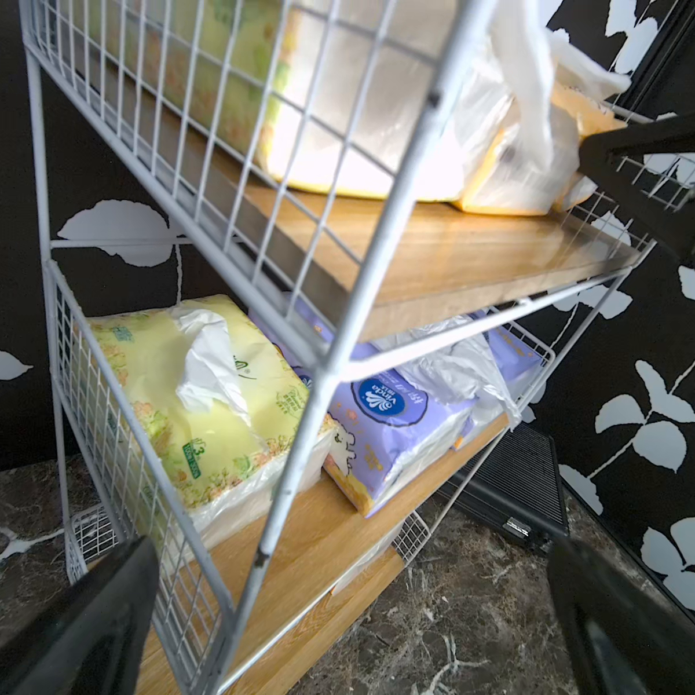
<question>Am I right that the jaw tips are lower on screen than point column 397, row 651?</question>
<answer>no</answer>
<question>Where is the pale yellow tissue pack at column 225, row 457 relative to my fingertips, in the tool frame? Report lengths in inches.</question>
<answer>left: 2.3; down: 1.3; forward: 2.7</answer>
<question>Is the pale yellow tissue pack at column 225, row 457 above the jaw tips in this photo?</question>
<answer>yes</answer>
